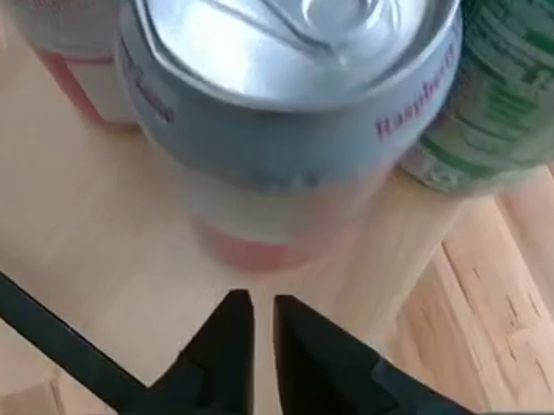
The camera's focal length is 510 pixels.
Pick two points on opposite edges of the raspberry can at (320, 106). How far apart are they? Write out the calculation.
Physical size ~ 5.8 cm
Edges: (133, 106), (440, 106)
Size in the image = 440 - 133 = 307 px
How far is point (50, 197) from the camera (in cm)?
20.0
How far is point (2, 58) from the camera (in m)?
0.22
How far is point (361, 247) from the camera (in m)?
0.19
